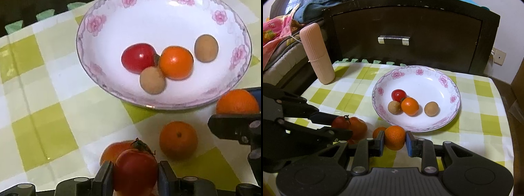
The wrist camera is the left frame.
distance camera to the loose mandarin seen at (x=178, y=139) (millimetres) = 211
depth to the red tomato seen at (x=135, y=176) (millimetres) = 138
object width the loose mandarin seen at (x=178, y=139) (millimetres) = 33
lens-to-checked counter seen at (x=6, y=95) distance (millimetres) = 259
